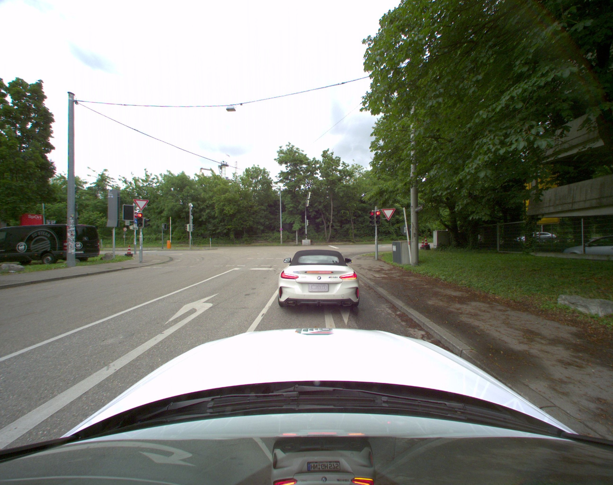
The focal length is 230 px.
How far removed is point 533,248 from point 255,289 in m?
14.8

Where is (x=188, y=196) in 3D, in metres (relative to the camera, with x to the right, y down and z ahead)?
(-20.85, -7.45, 39.01)

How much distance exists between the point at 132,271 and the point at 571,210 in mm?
21298

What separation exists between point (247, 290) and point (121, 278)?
634 centimetres

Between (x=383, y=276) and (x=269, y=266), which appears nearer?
(x=383, y=276)

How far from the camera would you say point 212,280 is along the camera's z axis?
28.6 ft

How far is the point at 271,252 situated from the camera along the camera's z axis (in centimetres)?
2371

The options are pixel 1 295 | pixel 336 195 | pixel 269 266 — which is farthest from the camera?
pixel 336 195

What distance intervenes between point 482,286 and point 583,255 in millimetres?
8171

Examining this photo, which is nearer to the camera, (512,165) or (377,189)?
(512,165)

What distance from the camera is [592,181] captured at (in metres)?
9.69

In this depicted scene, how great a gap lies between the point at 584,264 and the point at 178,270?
1705 centimetres

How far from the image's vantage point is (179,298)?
6.19 meters

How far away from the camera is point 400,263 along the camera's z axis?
40.2 ft

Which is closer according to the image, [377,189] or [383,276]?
[383,276]

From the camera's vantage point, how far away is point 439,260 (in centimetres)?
1174

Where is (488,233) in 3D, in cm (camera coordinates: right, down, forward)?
(1526, -62, 1970)

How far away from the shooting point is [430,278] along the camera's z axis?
823cm

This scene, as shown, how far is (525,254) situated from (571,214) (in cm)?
264

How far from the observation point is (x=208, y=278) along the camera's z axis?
30.0 ft

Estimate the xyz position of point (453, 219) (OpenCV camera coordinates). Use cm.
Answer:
(1122, -165, 1800)

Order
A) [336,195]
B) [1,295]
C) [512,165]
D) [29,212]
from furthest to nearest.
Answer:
[336,195]
[29,212]
[1,295]
[512,165]

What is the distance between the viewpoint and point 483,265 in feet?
30.5
